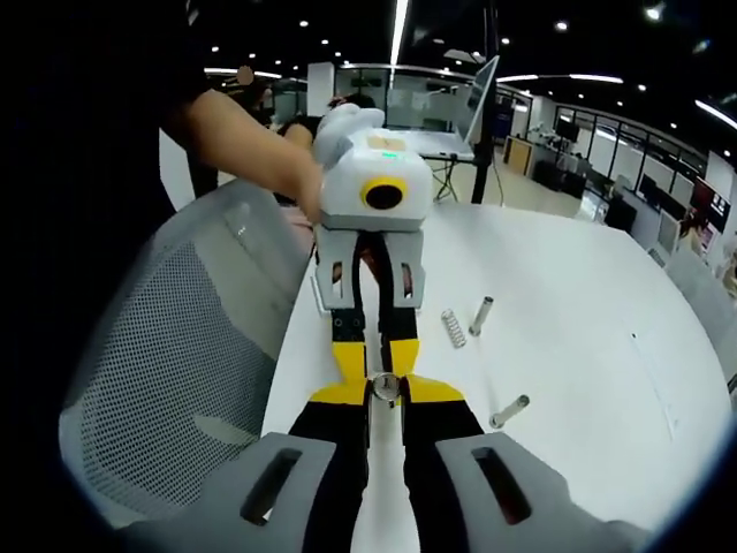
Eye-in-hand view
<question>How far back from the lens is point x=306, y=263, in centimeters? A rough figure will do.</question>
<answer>40</answer>
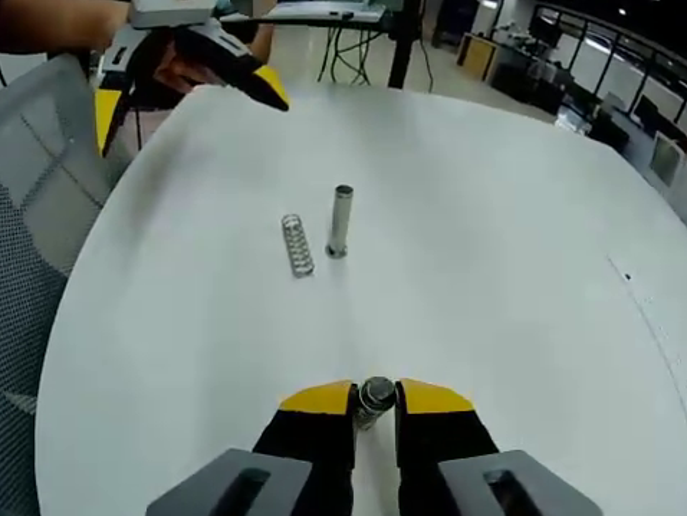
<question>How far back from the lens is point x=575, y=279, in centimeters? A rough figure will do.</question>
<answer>24</answer>
